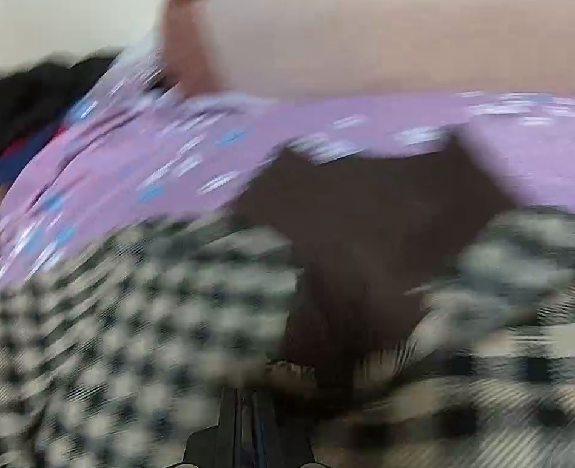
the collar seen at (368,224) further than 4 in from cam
Yes
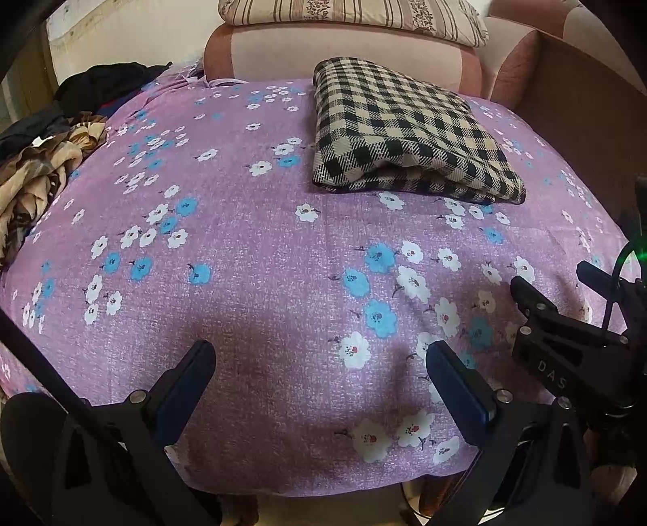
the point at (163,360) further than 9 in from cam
No
